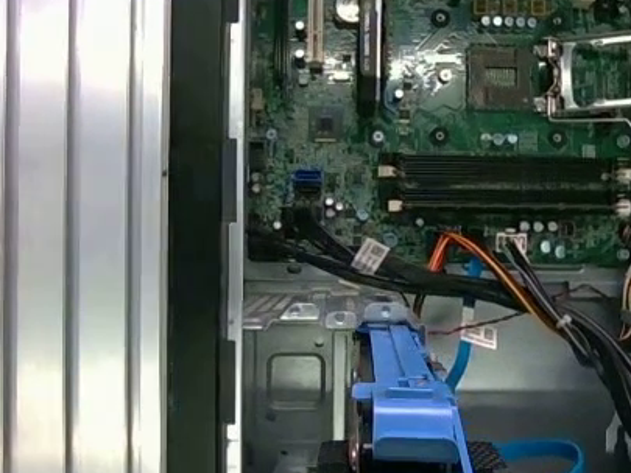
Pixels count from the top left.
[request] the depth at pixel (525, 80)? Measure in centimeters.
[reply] 38.0
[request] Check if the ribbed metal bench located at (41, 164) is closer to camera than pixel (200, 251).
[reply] no
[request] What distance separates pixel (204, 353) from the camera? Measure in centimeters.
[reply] 23.2
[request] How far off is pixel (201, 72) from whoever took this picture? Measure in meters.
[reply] 0.233
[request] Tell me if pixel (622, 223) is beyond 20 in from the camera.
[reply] no
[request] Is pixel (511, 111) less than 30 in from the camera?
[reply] yes
